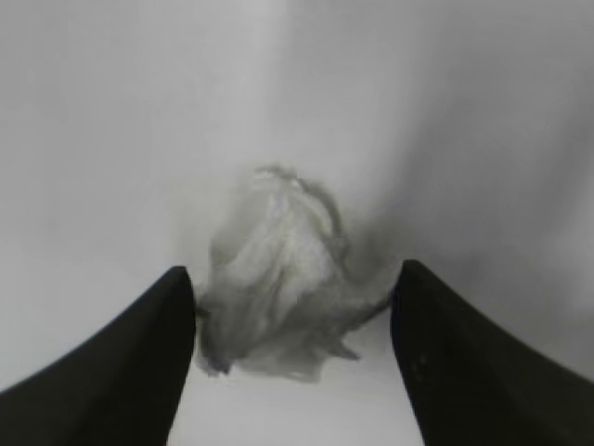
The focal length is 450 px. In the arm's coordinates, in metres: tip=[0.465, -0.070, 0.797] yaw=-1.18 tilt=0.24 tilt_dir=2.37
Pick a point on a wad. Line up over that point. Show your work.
Wad: at (283, 280)
Spot straight below the gripper: (294, 301)
Gap right in the image ≈ -0.003 m
Gap up in the image ≈ 0.005 m
Image right, in the arm's axes = (cos(yaw), sin(yaw)) = (cos(-1.18), sin(-1.18)) = (0.381, -0.925)
Image up, in the arm's axes = (-sin(yaw), cos(yaw)) = (0.925, 0.381)
Move = gap right · image right + gap up · image up = -0.003 · (0.381, -0.925) + 0.005 · (0.925, 0.381) = (0.003, 0.005) m
New position = tip + move = (0.465, -0.070) + (0.003, 0.005) = (0.468, -0.065) m
Distance to move = √(0.003² + 0.005²) = 0.006 m
Lined up to begin with (within 0.02 m)? 0.006 < 0.02, so yes
